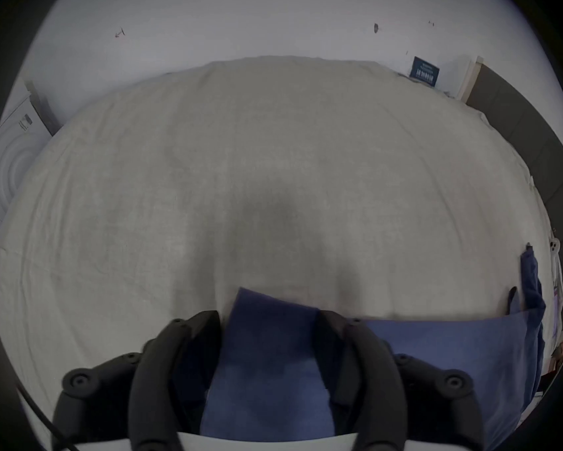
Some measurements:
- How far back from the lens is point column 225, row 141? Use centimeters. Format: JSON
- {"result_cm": 17.9}
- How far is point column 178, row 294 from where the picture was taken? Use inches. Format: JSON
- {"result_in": 4.2}
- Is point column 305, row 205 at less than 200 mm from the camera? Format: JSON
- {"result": true}
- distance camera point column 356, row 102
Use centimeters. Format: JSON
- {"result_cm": 25.1}
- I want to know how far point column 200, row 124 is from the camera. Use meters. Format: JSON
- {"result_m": 0.199}
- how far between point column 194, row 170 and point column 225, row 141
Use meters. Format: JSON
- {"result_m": 0.048}
